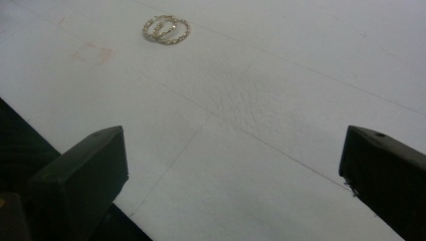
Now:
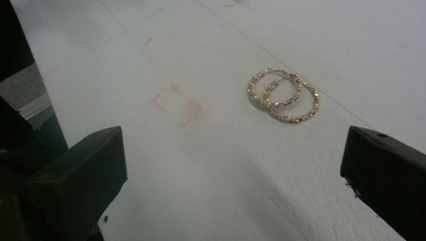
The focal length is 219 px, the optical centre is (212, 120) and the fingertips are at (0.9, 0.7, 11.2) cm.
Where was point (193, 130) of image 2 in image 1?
[107, 65]
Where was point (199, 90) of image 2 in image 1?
[108, 41]
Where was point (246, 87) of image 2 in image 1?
[141, 31]
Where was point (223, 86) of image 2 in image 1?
[125, 35]
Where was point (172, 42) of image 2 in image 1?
[82, 16]
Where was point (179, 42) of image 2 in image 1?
[87, 15]
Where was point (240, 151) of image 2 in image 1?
[141, 67]
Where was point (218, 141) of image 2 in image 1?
[126, 66]
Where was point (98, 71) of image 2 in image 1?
[22, 48]
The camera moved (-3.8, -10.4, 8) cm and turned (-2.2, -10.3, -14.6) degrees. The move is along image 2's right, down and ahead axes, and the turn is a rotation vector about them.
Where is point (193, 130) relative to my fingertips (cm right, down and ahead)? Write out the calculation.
In image 1: (107, 65)
Lens distortion: small
With the camera's turn undone = (107, 65) rotated by (2.2, 10.3, 14.6) degrees = (168, 41)
Parallax in y = 41 − 130 = -89 px
Pixels from centre = 41 − 120 = -79 px
Depth = (focal length × move down − pixels from centre × move ahead) / parallax = (219 × (-10.4) − (-79) × 8) / (-89) = (-2277.6 − (-632)) / (-89) = -1645.6 / (-89) = 18.5 cm
Right of the camera = (x − centre x) × depth / focal length = (193 − 212) × 18.5 / 219 = -1.6 cm
Down from the camera = (y − centre y) × depth / focal length = (130 − 120) × 18.5 / 219 = 0.8 cm
Offset = (right, down, depth) − fingertips = (-1.6, 0.8, 18.5) − (0.9, 0.7, 11.2) = (-2.5, 0.1, 7.3) cm
Is that point where the fingertips would close? no
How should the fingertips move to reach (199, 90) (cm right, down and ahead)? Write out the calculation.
In image 1: (108, 41)
Lens distortion: small
With the camera's turn undone = (108, 41) rotated by (2.2, 10.3, 14.6) degrees = (174, 18)
Parallax in y = 18 − 90 = -72 px
Pixels from centre = 18 − 120 = -102 px
Depth = (focal length × move down − pixels from centre × move ahead) / parallax = (219 × (-10.4) − (-102) × 8) / (-72) = (-2277.6 − (-816)) / (-72) = -1461.6 / (-72) = 20.3 cm
Right of the camera = (x − centre x) × depth / focal length = (199 − 212) × 20.3 / 219 = -1.2 cm
Down from the camera = (y − centre y) × depth / focal length = (90 − 120) × 20.3 / 219 = -2.8 cm
Offset = (right, down, depth) − fingertips = (-1.2, -2.8, 20.3) − (0.9, 0.7, 11.2) = (-2.1, -3.5, 9.1) cm
Is that point where the fingertips would close? no
